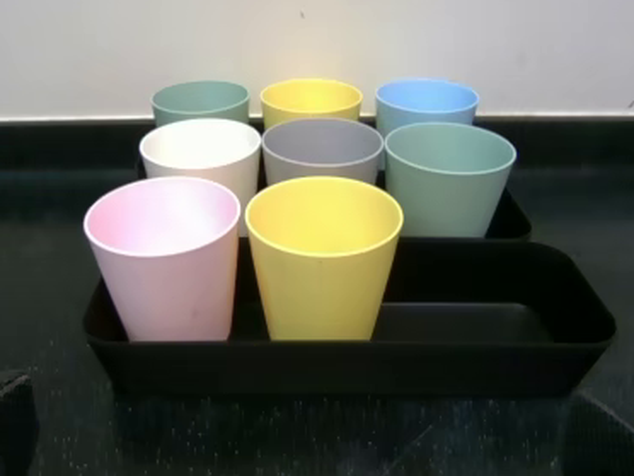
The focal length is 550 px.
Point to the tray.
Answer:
[537, 338]

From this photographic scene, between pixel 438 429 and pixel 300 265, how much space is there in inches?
4.30

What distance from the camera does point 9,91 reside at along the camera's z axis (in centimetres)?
45.6

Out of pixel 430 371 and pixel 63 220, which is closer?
pixel 430 371

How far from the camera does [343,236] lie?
304 mm

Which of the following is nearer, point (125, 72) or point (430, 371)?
point (430, 371)

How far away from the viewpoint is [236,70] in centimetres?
46.0

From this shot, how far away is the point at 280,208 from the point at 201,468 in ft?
0.435

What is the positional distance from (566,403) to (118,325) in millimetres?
235

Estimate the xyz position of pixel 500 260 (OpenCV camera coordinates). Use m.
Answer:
(0.105, 0.013, 0.330)

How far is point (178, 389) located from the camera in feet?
0.908

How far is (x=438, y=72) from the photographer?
47.1cm

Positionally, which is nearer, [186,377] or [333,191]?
[186,377]

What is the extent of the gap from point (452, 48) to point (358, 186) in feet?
0.753

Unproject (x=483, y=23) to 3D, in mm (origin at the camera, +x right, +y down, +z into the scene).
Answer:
(131, -170, 452)

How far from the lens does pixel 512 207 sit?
36.9cm

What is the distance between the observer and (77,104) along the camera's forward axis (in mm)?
466

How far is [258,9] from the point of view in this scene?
0.435 metres
